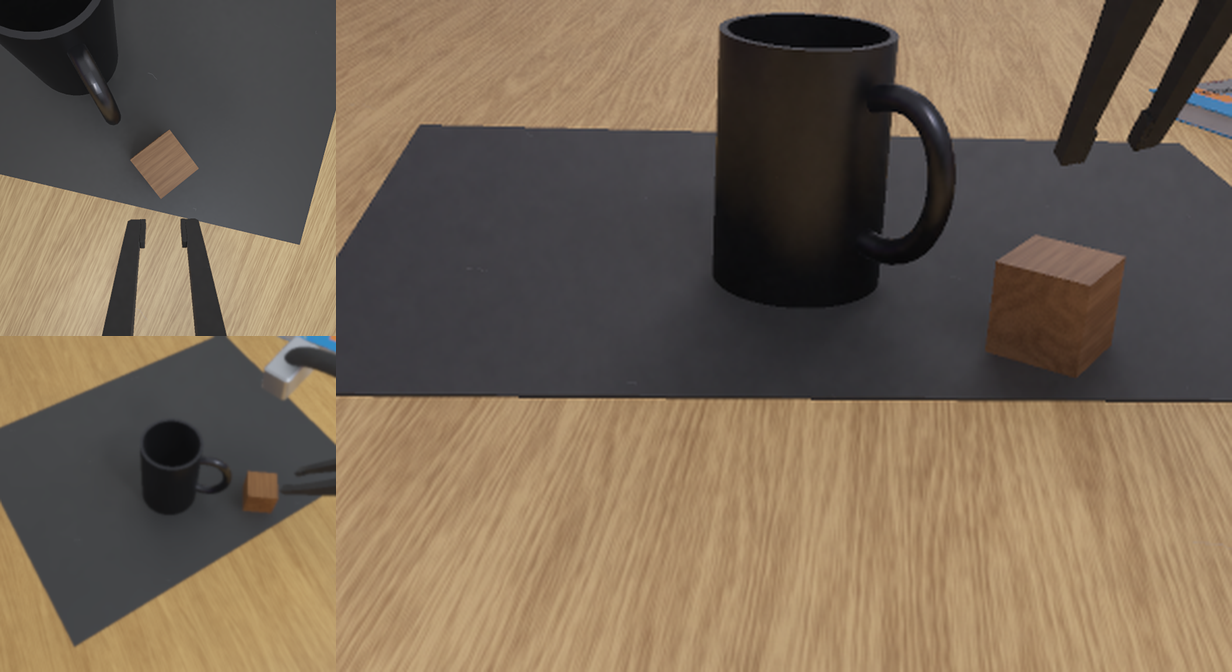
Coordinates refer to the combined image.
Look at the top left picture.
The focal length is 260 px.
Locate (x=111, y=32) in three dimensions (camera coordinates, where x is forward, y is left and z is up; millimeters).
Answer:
(145, 32, 77)

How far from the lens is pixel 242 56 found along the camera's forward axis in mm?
220

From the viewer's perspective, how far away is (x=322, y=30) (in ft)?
0.756

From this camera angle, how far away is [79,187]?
20.4 cm

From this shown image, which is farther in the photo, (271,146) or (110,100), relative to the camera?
(271,146)

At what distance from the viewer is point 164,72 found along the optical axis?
0.210m

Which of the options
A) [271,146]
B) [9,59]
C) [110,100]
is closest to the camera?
[110,100]

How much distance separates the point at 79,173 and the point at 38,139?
0.132ft

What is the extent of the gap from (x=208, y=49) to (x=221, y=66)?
0.018 meters

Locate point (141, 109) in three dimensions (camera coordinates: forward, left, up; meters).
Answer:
(0.209, 0.021, 0.047)

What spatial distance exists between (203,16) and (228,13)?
0.021 metres

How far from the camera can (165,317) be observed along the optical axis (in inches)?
8.69

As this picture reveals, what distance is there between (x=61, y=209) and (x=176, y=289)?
118 millimetres

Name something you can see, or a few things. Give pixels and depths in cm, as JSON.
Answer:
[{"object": "mug", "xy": [57, 42], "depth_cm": 11.1}, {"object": "cube", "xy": [164, 164], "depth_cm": 17.9}]

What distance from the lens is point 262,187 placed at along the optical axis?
22.8 centimetres

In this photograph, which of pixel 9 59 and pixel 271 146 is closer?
pixel 9 59

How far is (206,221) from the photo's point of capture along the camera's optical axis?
0.221 m

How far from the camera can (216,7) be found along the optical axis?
21.5cm
